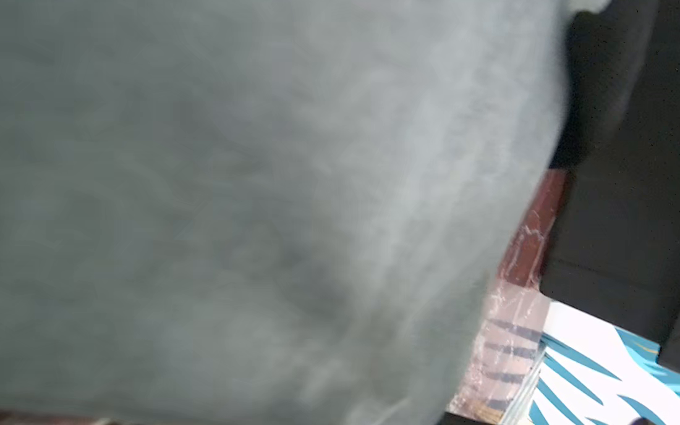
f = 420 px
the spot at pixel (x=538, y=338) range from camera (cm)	51.6
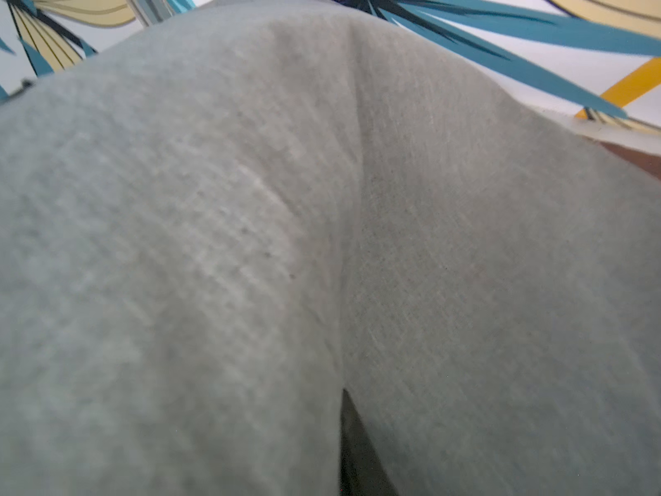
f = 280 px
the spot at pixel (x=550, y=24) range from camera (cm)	20.3
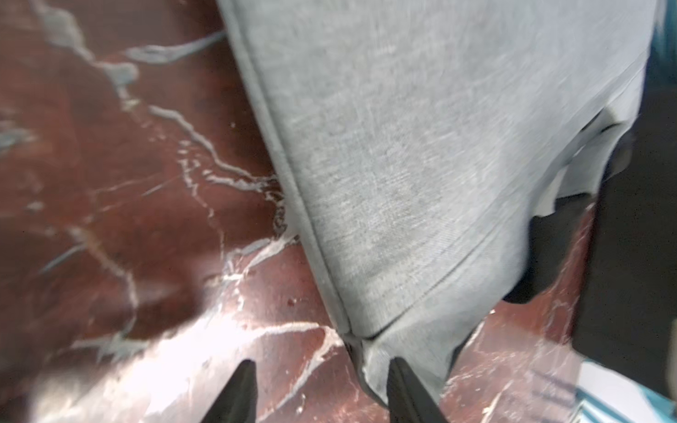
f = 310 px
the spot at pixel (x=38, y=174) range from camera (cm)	7.2
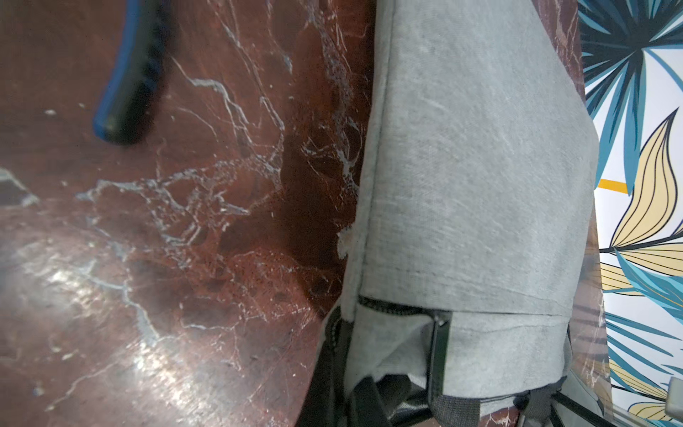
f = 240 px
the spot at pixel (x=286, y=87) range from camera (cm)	13.7
